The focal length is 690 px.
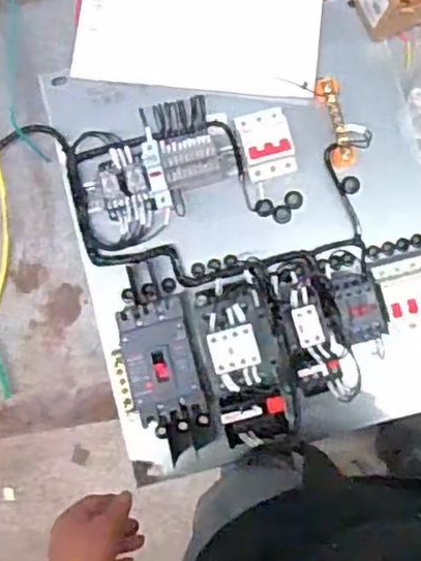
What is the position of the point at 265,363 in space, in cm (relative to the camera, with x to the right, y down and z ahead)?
(5.6, 8.2, 71.2)

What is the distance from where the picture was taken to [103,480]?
56.28 inches

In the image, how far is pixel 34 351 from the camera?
83.5 cm

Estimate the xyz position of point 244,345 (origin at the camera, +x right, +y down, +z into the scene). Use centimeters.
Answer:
(3.3, 6.1, 67.3)

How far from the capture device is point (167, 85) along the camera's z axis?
2.825ft

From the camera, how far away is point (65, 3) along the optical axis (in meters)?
0.865

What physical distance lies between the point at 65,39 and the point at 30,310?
0.338m

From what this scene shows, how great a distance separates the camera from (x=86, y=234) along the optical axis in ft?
2.658

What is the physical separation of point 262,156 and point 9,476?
0.981 metres

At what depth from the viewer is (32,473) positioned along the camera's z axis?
143.3cm

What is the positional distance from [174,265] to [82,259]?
110 millimetres

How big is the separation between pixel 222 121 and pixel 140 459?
40.4 cm

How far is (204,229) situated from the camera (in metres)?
0.812

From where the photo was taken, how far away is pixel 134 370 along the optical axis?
753 millimetres

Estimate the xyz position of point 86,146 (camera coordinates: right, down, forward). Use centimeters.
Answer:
(-14.6, -16.0, 80.6)

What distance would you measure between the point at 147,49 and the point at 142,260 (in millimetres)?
270

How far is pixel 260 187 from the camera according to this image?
2.655 ft

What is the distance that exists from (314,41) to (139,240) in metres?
0.316
